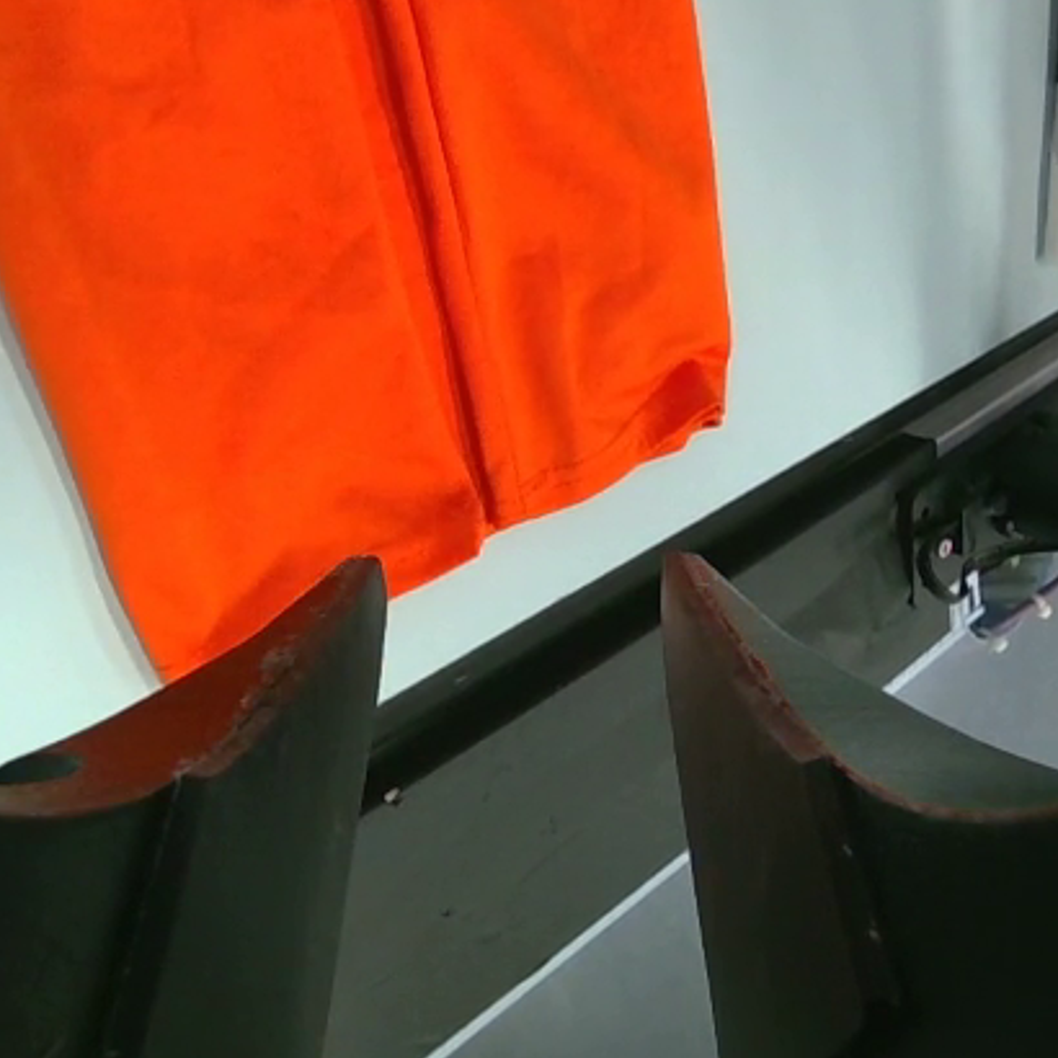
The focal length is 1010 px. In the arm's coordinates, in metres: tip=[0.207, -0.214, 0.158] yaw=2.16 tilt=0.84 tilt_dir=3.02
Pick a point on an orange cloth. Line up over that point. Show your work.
Orange cloth: pixel (323, 127)
Where the gripper would land: (194, 403)
Gap right in the image ~ 0.040 m
Gap up in the image ~ 0.069 m
Image right, in the arm's axes = (cos(yaw), sin(yaw)) = (cos(2.16), sin(2.16)) = (-0.556, 0.831)
Image up, in the arm's axes = (-sin(yaw), cos(yaw)) = (-0.831, -0.556)
Move = gap right * image right + gap up * image up = 0.040 * (-0.556, 0.831) + 0.069 * (-0.831, -0.556) = (-0.080, -0.005) m
Target = tip + move = (0.207, -0.214) + (-0.080, -0.005) = (0.127, -0.219) m
Distance to move = sqrt((-0.080)**2 + (-0.005)**2) = 0.080 m
Lined up before moving (within 0.02 m)? 0.080 >= 0.02, so no
